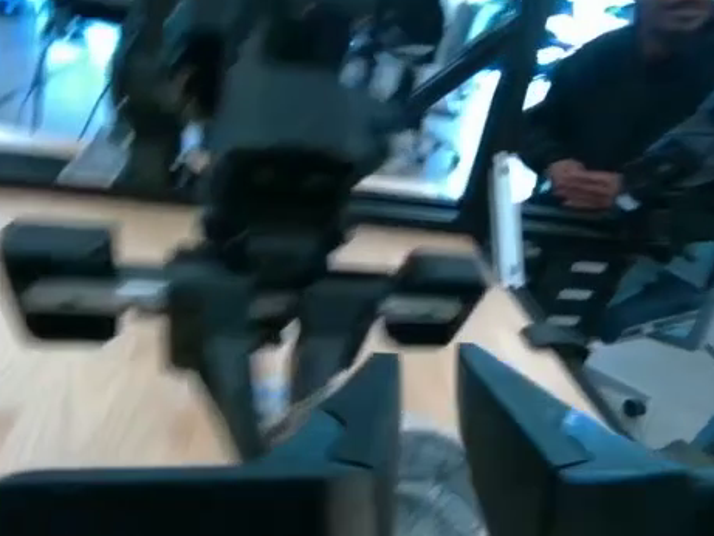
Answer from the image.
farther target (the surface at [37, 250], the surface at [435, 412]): the surface at [435, 412]
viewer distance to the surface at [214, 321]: 17.2cm
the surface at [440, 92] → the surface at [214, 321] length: 41.0cm
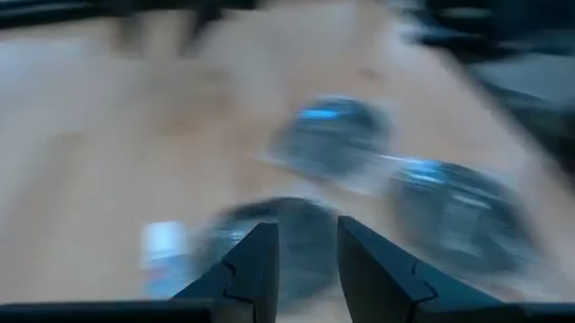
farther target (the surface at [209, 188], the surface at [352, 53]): the surface at [352, 53]
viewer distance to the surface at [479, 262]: 19.0cm
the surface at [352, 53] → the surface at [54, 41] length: 40.0cm
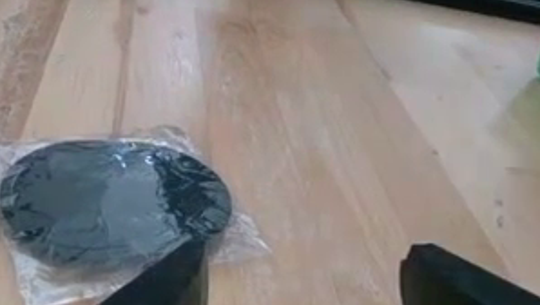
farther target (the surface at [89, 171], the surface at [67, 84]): the surface at [67, 84]
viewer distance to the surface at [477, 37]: 58.8cm
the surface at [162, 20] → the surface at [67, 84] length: 12.6cm
